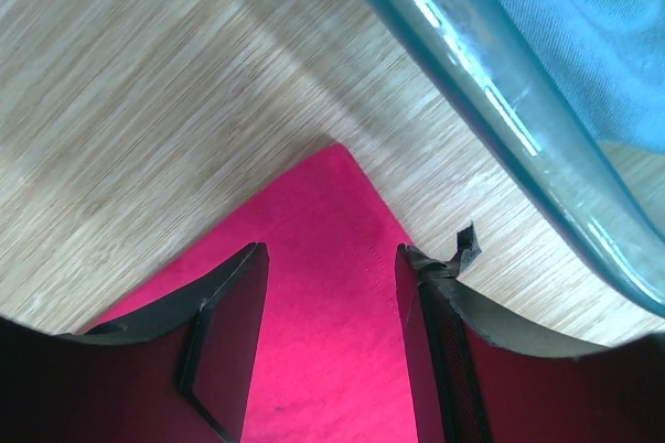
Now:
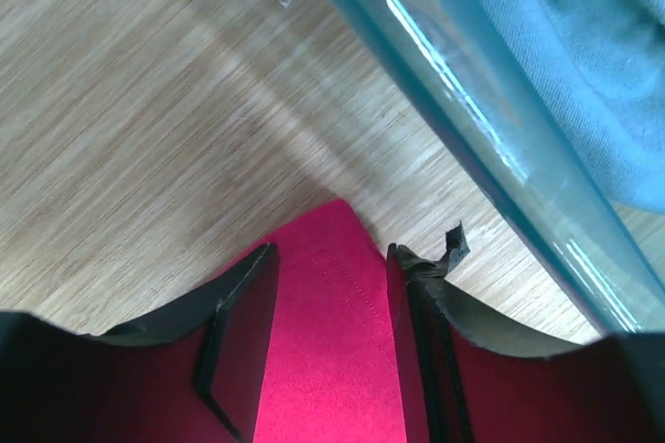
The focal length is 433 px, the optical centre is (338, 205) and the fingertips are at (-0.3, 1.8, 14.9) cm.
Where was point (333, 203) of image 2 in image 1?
[334, 147]
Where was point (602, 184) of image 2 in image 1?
[601, 124]
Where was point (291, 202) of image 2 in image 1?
[295, 144]
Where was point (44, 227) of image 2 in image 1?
[65, 169]
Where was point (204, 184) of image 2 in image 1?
[210, 128]
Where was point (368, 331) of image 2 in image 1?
[372, 275]
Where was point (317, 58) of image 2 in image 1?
[315, 1]
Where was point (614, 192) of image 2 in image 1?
[613, 130]
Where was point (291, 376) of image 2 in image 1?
[298, 317]
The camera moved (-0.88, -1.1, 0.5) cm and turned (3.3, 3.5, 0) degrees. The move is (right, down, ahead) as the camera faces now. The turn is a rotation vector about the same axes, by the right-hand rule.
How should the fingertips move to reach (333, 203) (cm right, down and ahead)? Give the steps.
Match in image 1: (334, 147)
Lens distortion: small
With the camera's turn undone = (334, 147) rotated by (-3.3, -3.5, 0) degrees = (308, 172)
Shift in y = 172 - 203 = -31 px
Pixels from centre = 172 - 205 = -33 px
Depth = (focal length * move down - pixels from centre * move ahead) / shift = (433 * (-1.1) - (-33) * 0.5) / (-31) = (-476.3 - (-16.5)) / (-31) = -459.8 / (-31) = 14.8 cm
Right of the camera = (x - centre x) * depth / focal length = (333 - 338) * 14.8 / 433 = -0.2 cm
Down from the camera = (y - centre y) * depth / focal length = (203 - 205) * 14.8 / 433 = -0.1 cm
From the fingertips = (right, down, depth) - fingertips = (-0.2, -0.1, 14.8) - (-0.3, 1.8, 14.9) = (0.1, -1.9, -0.1) cm
Is that point where the fingertips would close? maybe
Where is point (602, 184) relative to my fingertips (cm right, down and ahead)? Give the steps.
Match in image 1: (601, 124)
Lens distortion: small
With the camera's turn undone = (601, 124) rotated by (-3.3, -3.5, 0) degrees = (564, 152)
Shift in x = 564 - 602 = -38 px
Pixels from centre = 564 - 338 = 226 px
Depth = (focal length * move right - pixels from centre * move ahead) / shift = (433 * (-0.88) - 226 * 0.5) / (-38) = (-381.04 - 113) / (-38) = -494.04 / (-38) = 13.0 cm
Right of the camera = (x - centre x) * depth / focal length = (602 - 338) * 13.0 / 433 = 7.9 cm
Down from the camera = (y - centre y) * depth / focal length = (184 - 205) * 13.0 / 433 = -0.6 cm
From the fingertips = (right, down, depth) - fingertips = (7.9, -0.6, 13.0) - (-0.3, 1.8, 14.9) = (8.2, -2.4, -1.9) cm
Is that point where the fingertips would close? no
